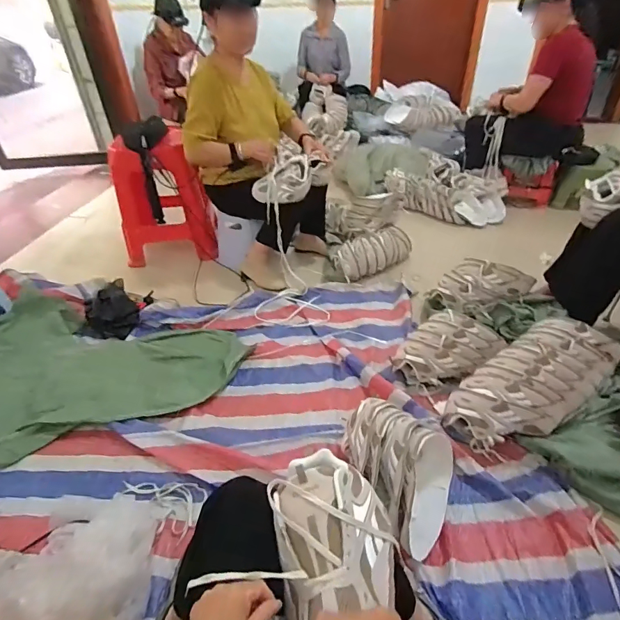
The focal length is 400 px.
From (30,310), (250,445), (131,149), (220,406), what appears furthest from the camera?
(131,149)

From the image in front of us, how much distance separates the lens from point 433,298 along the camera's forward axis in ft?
4.76

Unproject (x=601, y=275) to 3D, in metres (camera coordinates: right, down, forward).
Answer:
(0.844, -0.097, 1.141)

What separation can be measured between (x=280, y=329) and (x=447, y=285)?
603 mm

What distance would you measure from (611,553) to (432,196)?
66.12 inches

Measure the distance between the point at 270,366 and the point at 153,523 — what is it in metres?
0.55

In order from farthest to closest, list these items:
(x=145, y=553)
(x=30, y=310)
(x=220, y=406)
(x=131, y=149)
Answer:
(x=131, y=149) → (x=30, y=310) → (x=220, y=406) → (x=145, y=553)

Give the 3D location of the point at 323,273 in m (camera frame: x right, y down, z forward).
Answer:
(0.060, -0.148, 1.658)

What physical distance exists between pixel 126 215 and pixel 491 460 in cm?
160.1

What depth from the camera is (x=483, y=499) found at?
2.875 ft

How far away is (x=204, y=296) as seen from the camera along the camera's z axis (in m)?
1.58

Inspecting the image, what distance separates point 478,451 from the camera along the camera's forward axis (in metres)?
0.96

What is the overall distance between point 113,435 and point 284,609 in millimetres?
771

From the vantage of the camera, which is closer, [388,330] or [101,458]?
[101,458]

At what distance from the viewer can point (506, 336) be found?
4.012 ft

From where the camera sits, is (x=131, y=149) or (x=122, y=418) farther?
(x=131, y=149)

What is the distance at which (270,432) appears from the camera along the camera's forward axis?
3.496ft

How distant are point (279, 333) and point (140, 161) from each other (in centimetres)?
86.4

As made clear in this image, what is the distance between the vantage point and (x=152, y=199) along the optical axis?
168.2cm

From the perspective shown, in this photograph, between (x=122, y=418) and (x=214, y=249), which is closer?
(x=122, y=418)

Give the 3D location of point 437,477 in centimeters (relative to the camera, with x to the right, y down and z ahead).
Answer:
(30.0, 39.3, 91.3)

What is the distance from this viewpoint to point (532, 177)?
2.07m

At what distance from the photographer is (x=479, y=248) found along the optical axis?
187.9 cm
